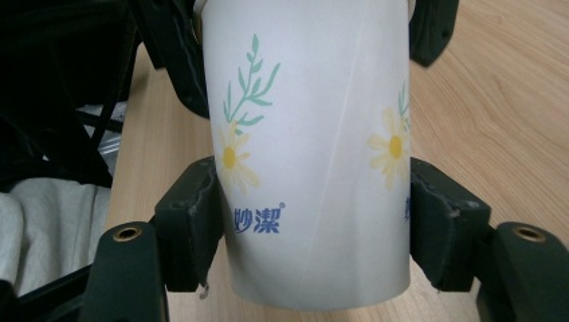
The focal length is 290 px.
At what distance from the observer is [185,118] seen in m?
0.296

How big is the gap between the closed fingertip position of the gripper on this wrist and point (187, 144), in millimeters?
190

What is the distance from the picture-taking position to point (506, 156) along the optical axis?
0.204 m

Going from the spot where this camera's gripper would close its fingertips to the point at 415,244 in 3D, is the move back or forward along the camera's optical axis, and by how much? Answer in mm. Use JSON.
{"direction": "back", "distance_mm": 32}

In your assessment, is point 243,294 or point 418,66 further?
point 418,66

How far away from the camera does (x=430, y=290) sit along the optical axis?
16.3cm

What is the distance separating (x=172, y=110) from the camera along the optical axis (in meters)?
0.308

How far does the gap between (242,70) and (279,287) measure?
0.171 feet

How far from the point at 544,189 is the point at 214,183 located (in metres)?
0.214

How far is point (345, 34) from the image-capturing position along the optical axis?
6.0 centimetres

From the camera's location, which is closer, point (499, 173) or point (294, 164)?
point (294, 164)

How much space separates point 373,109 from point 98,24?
1.022 ft

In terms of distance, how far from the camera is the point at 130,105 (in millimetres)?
328

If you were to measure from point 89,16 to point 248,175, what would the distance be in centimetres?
29.4

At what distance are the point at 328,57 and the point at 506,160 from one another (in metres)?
0.205

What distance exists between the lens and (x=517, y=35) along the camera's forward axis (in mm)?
279

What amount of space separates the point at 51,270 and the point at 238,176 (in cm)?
22.8

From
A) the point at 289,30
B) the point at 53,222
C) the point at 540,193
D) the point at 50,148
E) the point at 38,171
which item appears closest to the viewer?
the point at 289,30

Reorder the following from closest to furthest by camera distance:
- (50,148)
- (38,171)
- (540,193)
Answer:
1. (540,193)
2. (38,171)
3. (50,148)

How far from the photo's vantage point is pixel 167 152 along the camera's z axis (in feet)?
0.889

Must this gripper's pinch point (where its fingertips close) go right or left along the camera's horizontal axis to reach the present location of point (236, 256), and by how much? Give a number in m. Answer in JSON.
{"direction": "left", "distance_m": 0.021}

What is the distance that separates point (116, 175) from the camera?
265 mm

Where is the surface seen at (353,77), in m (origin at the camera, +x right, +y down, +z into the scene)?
(0.015, -0.018, 0.061)

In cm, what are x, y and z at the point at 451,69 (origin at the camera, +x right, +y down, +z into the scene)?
(15.5, -8.5, 26.8)

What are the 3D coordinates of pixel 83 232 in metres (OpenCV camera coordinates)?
(-0.176, 0.063, 0.255)

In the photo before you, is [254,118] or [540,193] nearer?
[254,118]

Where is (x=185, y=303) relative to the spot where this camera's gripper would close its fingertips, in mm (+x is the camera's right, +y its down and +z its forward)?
(-71, 84, 71)
